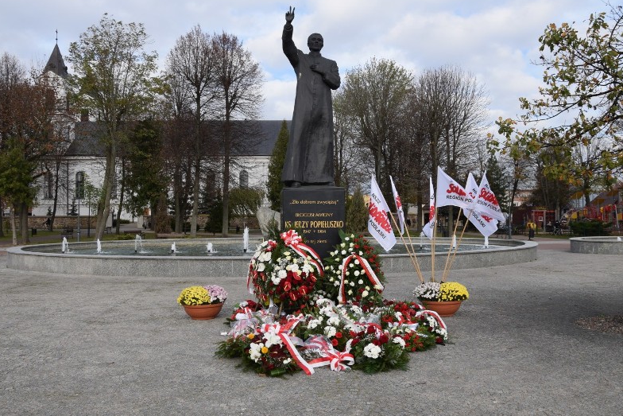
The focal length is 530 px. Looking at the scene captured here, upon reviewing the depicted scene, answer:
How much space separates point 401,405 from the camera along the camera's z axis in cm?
472

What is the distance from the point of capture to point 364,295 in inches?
295

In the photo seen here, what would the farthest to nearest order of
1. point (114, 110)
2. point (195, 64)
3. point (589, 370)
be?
point (195, 64), point (114, 110), point (589, 370)

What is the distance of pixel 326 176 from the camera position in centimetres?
876

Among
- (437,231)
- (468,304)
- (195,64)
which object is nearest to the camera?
(468,304)

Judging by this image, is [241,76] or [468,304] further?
[241,76]

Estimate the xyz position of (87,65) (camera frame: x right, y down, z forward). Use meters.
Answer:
(-11.63, -7.38, 27.37)

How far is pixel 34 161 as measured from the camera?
110 feet

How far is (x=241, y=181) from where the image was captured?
53.0 meters

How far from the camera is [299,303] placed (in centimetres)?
759

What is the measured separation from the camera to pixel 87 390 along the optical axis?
5.17 m

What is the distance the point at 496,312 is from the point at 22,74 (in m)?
41.1

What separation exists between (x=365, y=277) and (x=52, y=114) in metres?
31.9

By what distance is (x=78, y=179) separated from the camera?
6471 cm

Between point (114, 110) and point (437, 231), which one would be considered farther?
point (437, 231)

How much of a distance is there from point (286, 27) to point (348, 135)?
32459 millimetres

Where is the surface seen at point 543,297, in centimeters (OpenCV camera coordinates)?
(475, 183, 1068)

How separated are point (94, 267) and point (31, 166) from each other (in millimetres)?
17454

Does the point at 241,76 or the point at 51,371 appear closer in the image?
the point at 51,371

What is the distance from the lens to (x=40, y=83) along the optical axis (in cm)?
3434

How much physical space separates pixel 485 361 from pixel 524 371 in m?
0.51

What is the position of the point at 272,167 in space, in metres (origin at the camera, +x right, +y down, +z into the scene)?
(-3.56, -3.76, 48.72)

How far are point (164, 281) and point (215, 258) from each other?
1438mm
